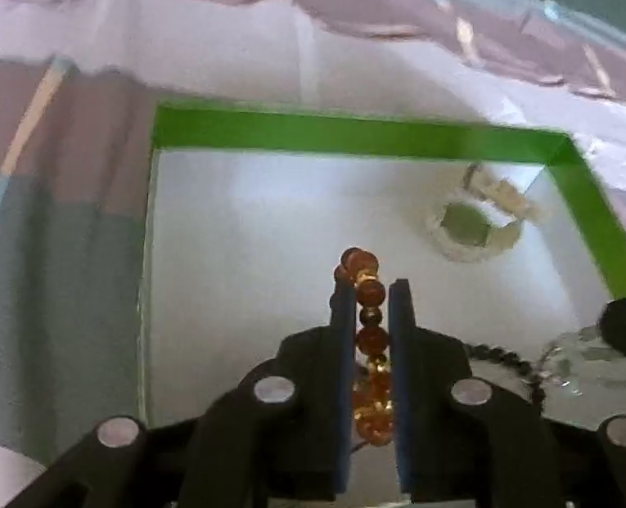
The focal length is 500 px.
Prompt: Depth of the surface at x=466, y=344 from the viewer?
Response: About 28.2cm.

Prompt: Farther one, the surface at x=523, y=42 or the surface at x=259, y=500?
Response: The surface at x=523, y=42.

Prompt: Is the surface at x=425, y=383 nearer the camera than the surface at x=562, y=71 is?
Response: Yes.

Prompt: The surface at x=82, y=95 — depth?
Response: About 32.8cm.

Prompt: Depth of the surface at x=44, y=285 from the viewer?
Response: About 25.1cm.

